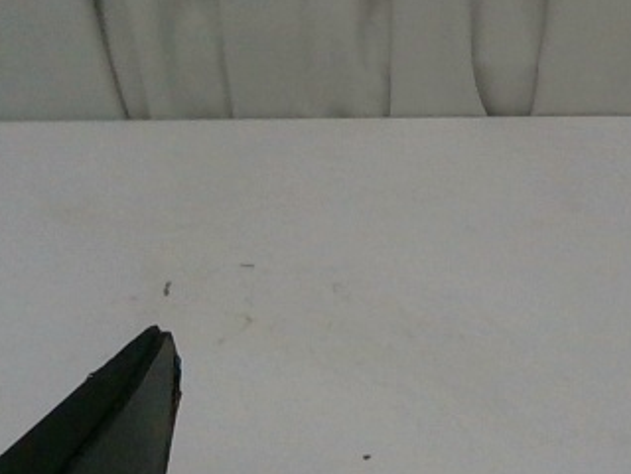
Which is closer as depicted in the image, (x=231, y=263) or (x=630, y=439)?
(x=630, y=439)

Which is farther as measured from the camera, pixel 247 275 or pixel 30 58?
pixel 30 58

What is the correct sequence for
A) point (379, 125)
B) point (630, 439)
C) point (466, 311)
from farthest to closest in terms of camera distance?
point (379, 125) > point (466, 311) > point (630, 439)

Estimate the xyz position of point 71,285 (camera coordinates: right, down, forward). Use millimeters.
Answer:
(-154, 29, 525)

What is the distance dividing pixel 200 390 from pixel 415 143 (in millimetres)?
302

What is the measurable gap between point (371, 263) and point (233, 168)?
0.168 metres

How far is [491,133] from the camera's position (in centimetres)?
66.0

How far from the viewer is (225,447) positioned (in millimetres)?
413

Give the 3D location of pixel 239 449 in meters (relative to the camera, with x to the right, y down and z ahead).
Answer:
(-0.037, 0.105, 0.412)

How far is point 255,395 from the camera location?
0.440 meters

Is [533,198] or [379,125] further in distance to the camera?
[379,125]

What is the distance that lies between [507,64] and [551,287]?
0.206m

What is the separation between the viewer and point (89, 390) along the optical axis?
3.55 inches

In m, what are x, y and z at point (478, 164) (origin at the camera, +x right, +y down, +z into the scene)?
(0.131, -0.058, 0.621)

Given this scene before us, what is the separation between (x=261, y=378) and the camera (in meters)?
0.450

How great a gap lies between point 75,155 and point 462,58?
32.7cm

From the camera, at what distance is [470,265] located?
1.689ft

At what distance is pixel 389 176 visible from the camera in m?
0.614

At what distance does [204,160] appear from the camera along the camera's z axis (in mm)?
647

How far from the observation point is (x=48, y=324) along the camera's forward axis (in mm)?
498

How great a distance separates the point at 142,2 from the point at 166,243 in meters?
0.189

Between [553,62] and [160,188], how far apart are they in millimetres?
320

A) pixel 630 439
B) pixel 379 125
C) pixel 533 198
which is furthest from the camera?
pixel 379 125
